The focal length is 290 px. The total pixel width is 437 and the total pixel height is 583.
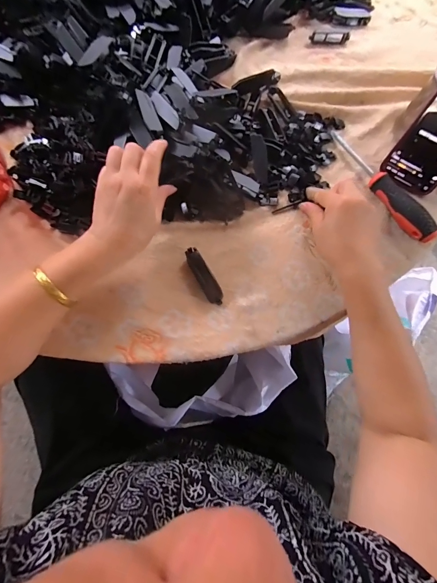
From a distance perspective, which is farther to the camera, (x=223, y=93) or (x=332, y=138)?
(x=332, y=138)

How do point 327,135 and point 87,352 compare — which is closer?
point 87,352

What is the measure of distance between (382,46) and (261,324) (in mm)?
531

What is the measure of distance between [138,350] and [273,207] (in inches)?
9.82

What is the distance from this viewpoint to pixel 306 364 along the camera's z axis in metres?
0.556

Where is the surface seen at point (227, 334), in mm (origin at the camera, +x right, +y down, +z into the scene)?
(9, 48, 340)

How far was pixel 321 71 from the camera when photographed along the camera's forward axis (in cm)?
45.6

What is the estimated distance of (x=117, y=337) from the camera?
0.335m

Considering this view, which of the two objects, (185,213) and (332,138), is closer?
(185,213)

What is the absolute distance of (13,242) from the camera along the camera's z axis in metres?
0.347

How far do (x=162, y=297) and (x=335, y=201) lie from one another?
229 mm

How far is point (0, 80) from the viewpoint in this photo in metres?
0.374

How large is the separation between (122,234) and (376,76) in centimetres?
48.6

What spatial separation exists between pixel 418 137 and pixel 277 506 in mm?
454

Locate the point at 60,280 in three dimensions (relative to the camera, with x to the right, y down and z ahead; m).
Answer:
(-0.156, -0.012, 0.283)

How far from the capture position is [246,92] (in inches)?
16.44

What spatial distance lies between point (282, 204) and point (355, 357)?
0.211 m

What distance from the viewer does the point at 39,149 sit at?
0.364 metres

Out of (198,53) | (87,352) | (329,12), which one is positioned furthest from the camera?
(329,12)

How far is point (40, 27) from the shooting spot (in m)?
0.382

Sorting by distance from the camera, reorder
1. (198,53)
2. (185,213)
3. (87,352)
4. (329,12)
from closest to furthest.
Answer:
(87,352) → (185,213) → (198,53) → (329,12)

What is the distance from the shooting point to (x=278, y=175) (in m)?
0.393

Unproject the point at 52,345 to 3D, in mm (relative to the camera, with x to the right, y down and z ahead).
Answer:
(-182, 58, 318)
